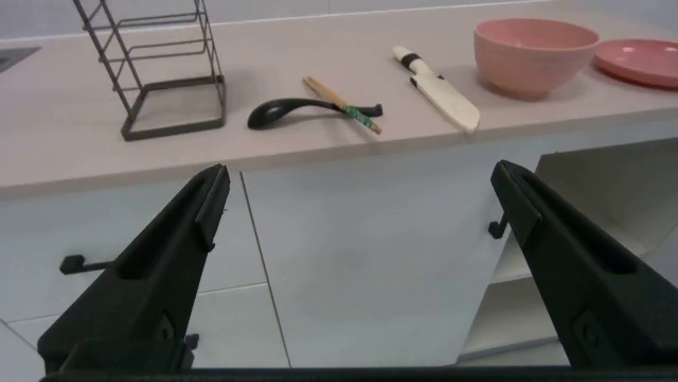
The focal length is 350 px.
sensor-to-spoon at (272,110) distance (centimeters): 40.6
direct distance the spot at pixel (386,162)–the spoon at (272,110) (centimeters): 14.7
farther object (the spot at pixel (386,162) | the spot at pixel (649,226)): spot at pixel (649,226)
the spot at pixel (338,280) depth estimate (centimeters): 54.4
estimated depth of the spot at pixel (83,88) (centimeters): 53.6
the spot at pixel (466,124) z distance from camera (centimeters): 39.2
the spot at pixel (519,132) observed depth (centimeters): 40.2
